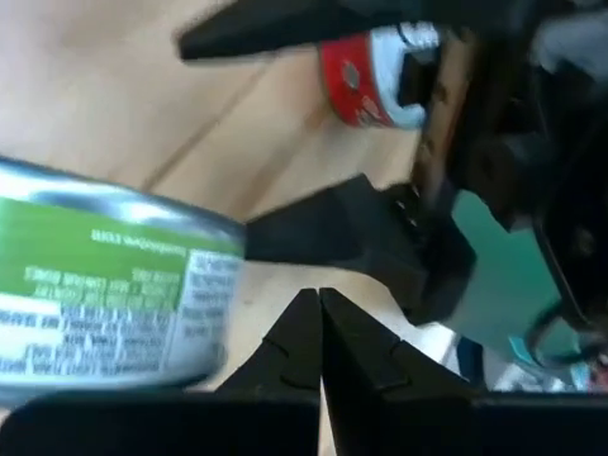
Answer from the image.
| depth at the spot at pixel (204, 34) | 94 mm |
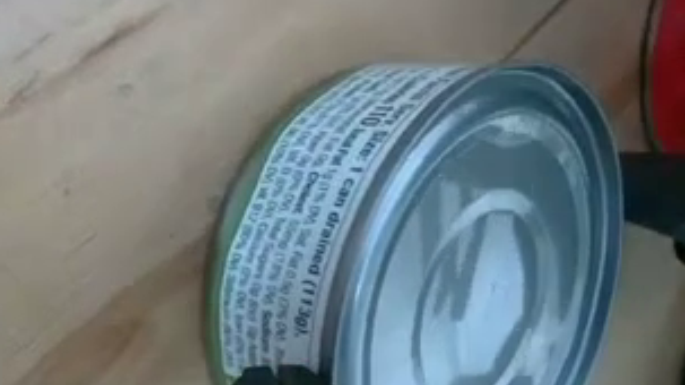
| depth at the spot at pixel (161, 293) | 118 mm |
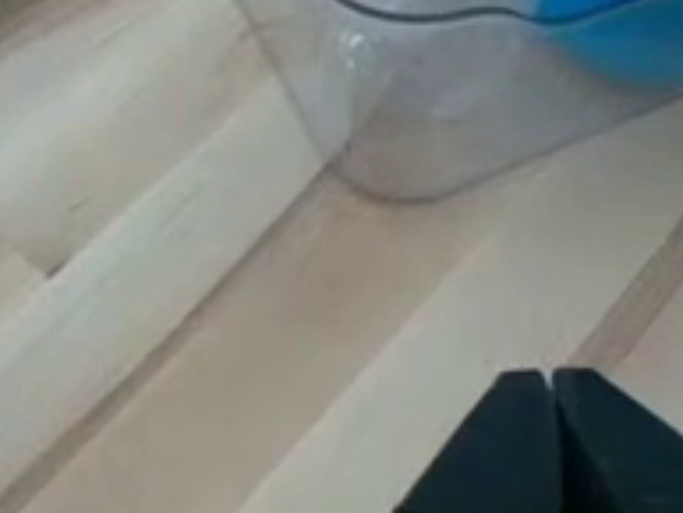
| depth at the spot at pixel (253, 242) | 346 mm |
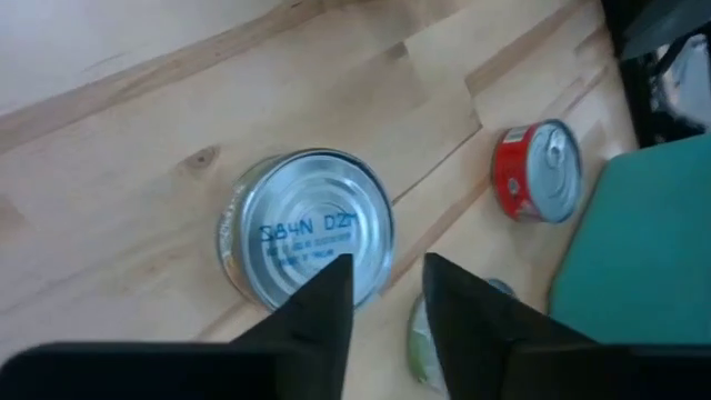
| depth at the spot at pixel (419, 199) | 248 mm |
